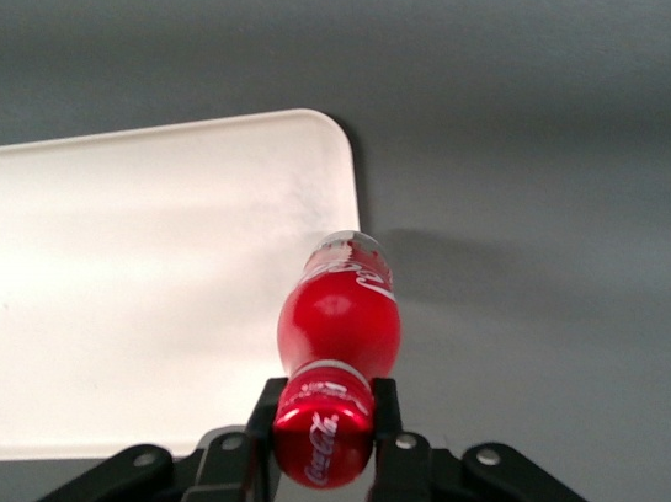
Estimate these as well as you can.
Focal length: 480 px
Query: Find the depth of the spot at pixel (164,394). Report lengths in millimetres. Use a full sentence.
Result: The camera sees the spot at pixel (164,394) at a depth of 399 mm.
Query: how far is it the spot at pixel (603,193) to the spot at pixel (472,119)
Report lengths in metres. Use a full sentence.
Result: A straight line from the spot at pixel (603,193) to the spot at pixel (472,119) would be 0.10 m long.
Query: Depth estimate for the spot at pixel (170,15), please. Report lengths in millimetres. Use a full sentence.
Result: The spot at pixel (170,15) has a depth from the camera of 332 mm.
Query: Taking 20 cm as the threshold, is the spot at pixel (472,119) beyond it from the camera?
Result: yes
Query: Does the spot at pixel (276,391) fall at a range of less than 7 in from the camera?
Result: yes
